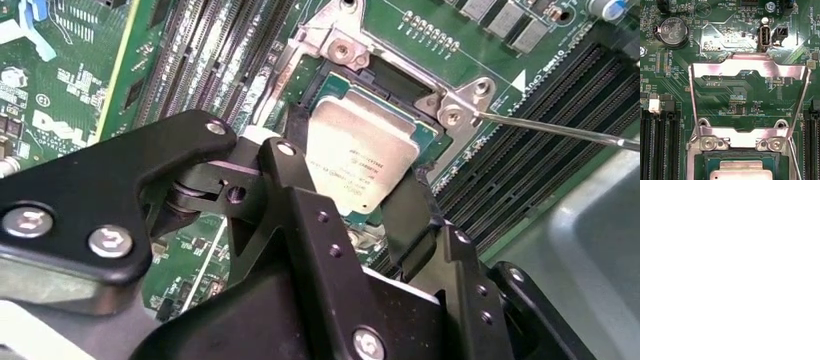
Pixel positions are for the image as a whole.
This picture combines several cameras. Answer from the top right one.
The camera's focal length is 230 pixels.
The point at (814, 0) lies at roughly 173mm from the camera.
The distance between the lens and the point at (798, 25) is 171mm.
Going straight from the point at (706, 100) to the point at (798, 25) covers 88mm.
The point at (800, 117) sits 163mm from the camera.
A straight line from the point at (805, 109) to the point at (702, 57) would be 83mm long.
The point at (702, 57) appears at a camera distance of 169mm.
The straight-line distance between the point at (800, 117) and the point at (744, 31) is 75mm.
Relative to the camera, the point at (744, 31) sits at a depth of 171mm.
